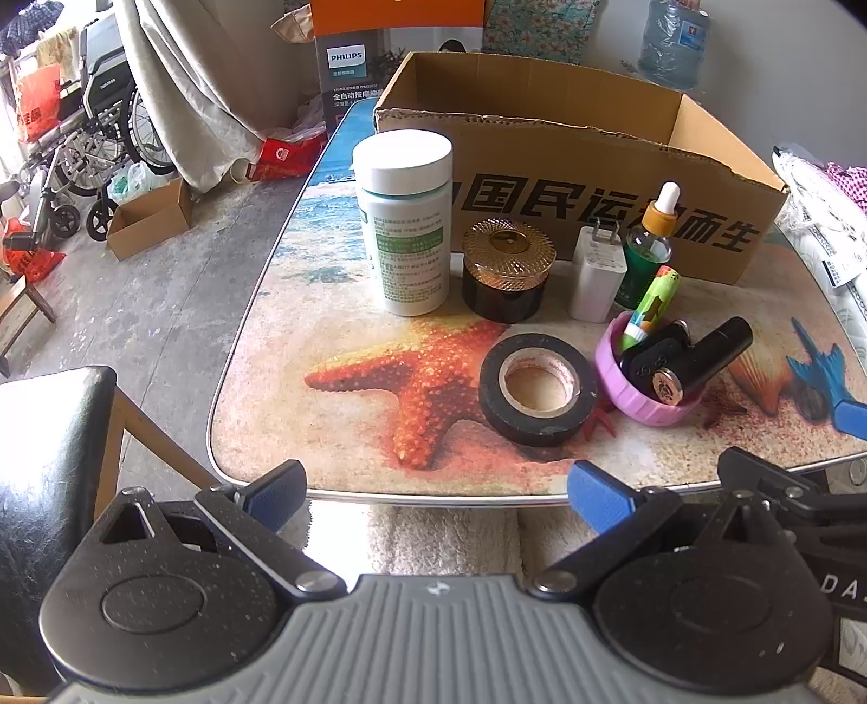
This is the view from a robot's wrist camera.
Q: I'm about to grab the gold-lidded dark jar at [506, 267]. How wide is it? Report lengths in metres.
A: 0.054m.
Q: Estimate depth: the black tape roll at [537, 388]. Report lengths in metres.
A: 0.230m.
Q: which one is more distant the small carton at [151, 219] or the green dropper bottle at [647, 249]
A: The small carton.
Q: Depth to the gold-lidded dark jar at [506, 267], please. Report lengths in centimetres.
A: 23.0cm.
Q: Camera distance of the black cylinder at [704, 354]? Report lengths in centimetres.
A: 19.7cm.
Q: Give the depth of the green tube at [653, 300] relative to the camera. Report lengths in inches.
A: 8.7in.
